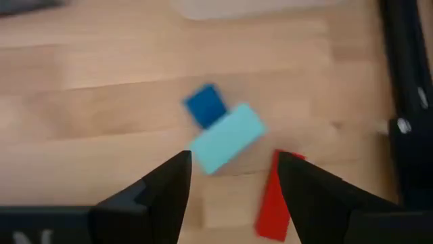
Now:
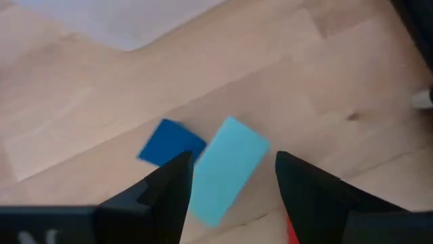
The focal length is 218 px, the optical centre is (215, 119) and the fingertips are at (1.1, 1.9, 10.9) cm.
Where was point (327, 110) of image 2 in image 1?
[317, 115]
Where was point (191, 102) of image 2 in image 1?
[224, 74]
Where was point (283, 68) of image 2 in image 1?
[296, 75]
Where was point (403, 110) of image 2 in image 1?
[368, 131]
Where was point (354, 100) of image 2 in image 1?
[337, 114]
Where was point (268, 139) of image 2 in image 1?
[265, 125]
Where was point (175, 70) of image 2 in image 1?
[219, 47]
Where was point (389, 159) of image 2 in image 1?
[348, 160]
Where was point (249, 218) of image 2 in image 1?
[240, 172]
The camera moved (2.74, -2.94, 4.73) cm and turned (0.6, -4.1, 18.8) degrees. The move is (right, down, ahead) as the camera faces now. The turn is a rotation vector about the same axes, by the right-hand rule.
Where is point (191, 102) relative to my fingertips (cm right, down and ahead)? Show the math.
Same point in image 1: (224, 74)
Lens distortion: small
Corrected for the turn = (224, 74) rotated by (-0.6, 4.1, -18.8) degrees = (225, 73)
Disparity in x = 225 - 191 = 34 px
Pixels from centre = 225 - 215 = 10 px
Depth = (focal length * move right - pixels from centre * move ahead) / disparity = (218 * 2.74 - 10 * 4.73) / 34 = (597.32 - 47.3) / 34 = 550.02 / 34 = 16.2 cm
Right of the camera = (x - centre x) * depth / focal length = (191 - 215) * 16.2 / 218 = -1.8 cm
Down from the camera = (y - centre y) * depth / focal length = (102 - 119) * 16.2 / 218 = -1.3 cm
Offset = (right, down, depth) - fingertips = (-1.8, -1.3, 16.2) - (1.1, 1.9, 10.9) = (-2.9, -3.2, 5.3) cm
Would closing now pinch that exact spot? no
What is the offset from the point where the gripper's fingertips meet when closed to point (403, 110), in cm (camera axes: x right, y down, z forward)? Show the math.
Same point in image 1: (368, 131)
Lens distortion: small
Corrected for the turn = (368, 131) rotated by (-0.6, 4.1, -18.8) degrees = (388, 79)
Disparity in y = 79 - 110 = -31 px
Pixels from centre = 79 - 119 = -40 px
Depth = (focal length * move down - pixels from centre * move ahead) / disparity = (218 * (-2.94) - (-40) * 4.73) / (-31) = (-640.92 - (-189.2)) / (-31) = -451.72 / (-31) = 14.6 cm
Right of the camera ≈ 12.8 cm
Down from the camera ≈ -0.6 cm
Offset = (right, down, depth) - fingertips = (12.8, -0.6, 14.6) - (1.1, 1.9, 10.9) = (11.7, -2.5, 3.7) cm
Would closing now pinch that exact spot? no
